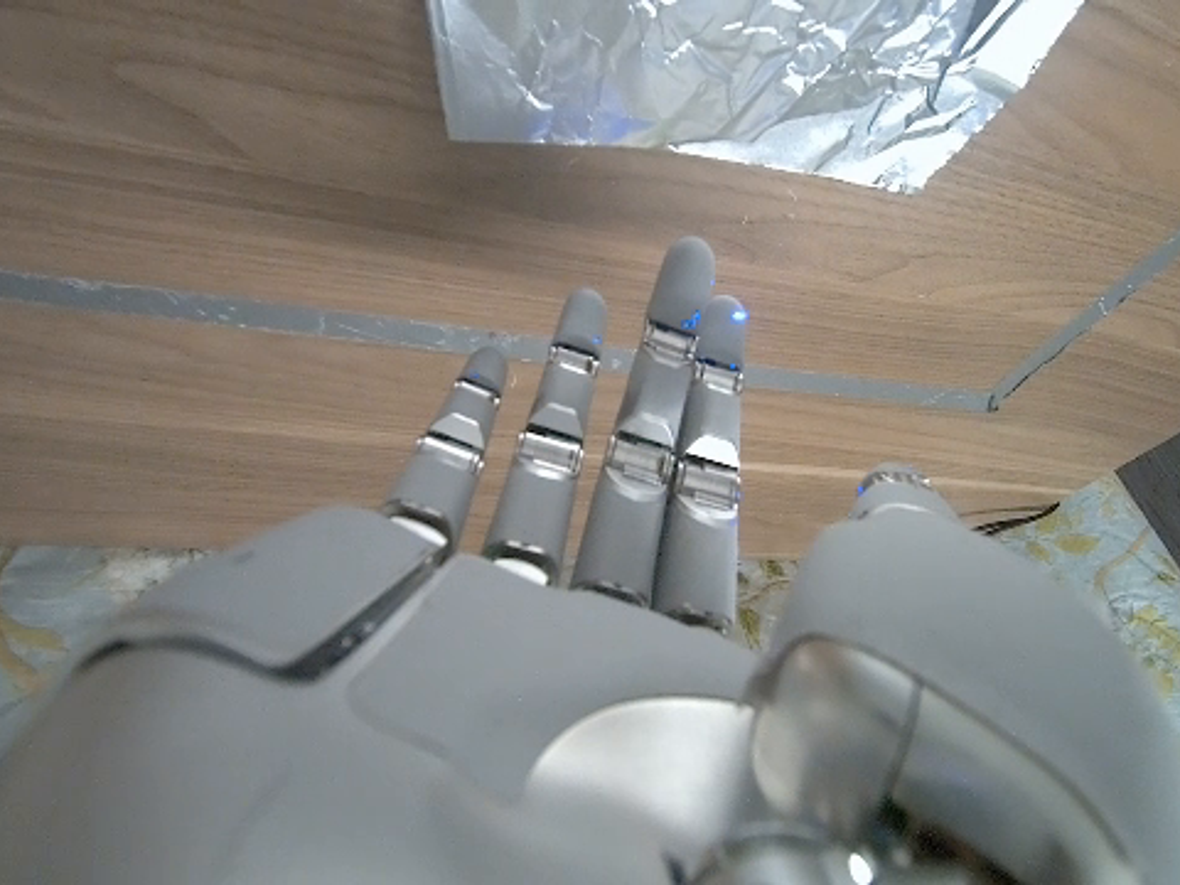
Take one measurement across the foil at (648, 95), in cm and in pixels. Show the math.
Real size ≈ 21.7 cm
Edges: (443, 95), (1011, 95)
Apparent size = 1011 − 443 = 568 px
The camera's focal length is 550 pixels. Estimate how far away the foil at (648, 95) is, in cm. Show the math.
Distance = focal length × real size ÷ apparent size = 550 × 21.7 ÷ 568 = 21.0 cm
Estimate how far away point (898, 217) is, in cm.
25.9
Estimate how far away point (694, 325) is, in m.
0.142
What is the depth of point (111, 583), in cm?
41.6
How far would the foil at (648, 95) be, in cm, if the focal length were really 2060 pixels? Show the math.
Distance = focal length × real size ÷ apparent size = 2060 × 21.7 ÷ 568 = 78.7 cm
